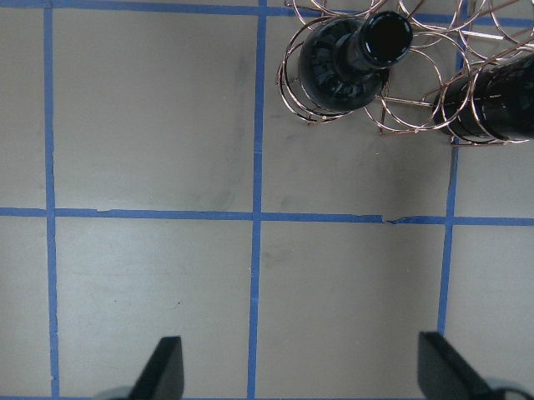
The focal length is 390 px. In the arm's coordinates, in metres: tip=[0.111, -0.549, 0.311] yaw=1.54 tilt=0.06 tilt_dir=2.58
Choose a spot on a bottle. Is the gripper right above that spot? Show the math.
Bottle: at (347, 56)
Going straight down, the gripper lands at: (272, 237)
Error right in the image ≈ 0.042 m
Error up in the image ≈ 0.144 m
Image right, in the arm's axes = (cos(yaw), sin(yaw)) = (cos(1.54), sin(1.54)) = (0.031, 1.000)
Image up, in the arm's axes = (-sin(yaw), cos(yaw)) = (-1.000, 0.031)
Move = error right * image right + error up * image up = 0.042 * (0.031, 1.000) + 0.144 * (-1.000, 0.031) = (-0.143, 0.046) m
New position = tip + move = (0.111, -0.549) + (-0.143, 0.046) = (-0.032, -0.503) m
Length of the move = sqrt((-0.143)^2 + 0.046^2) = 0.150 m
Lined up (within 0.02 m)? 0.150 >= 0.02, so no
